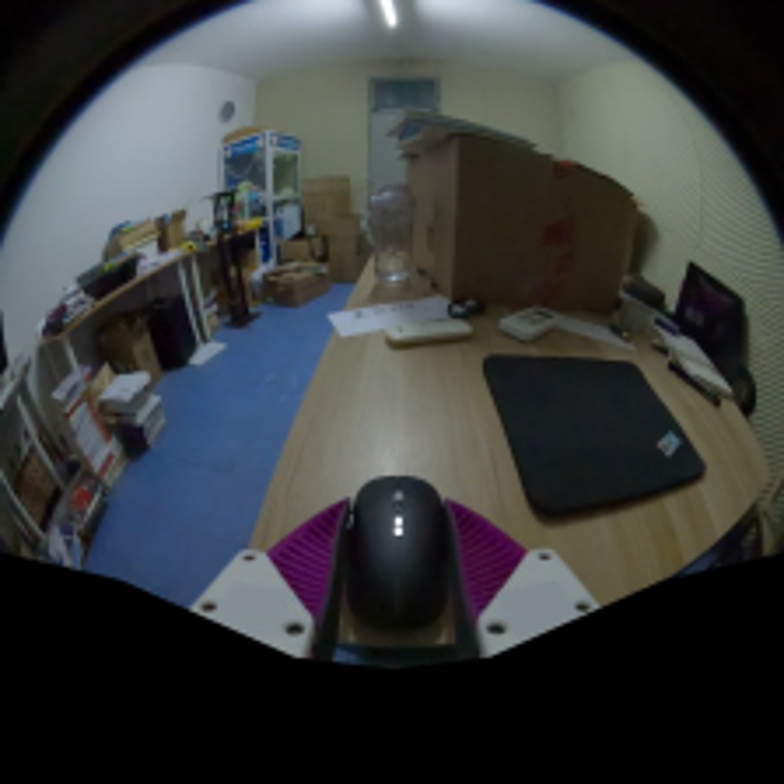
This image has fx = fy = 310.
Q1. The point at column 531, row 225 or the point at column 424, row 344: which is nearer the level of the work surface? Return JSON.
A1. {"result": "point at column 424, row 344"}

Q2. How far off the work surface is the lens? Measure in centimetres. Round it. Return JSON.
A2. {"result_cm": 18}

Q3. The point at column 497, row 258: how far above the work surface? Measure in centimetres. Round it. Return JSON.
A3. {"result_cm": 9}

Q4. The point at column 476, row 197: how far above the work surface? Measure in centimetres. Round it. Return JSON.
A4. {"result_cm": 19}

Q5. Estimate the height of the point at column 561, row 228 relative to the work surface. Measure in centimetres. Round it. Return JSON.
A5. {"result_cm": 17}

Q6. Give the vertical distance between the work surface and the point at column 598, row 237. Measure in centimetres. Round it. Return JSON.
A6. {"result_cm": 17}

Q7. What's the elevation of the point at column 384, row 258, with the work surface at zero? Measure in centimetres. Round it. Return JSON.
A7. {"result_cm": 6}

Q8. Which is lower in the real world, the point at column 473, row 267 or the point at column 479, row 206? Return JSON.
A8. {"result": "point at column 473, row 267"}

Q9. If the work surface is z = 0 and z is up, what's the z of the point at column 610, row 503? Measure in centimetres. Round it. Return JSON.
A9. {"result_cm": 0}

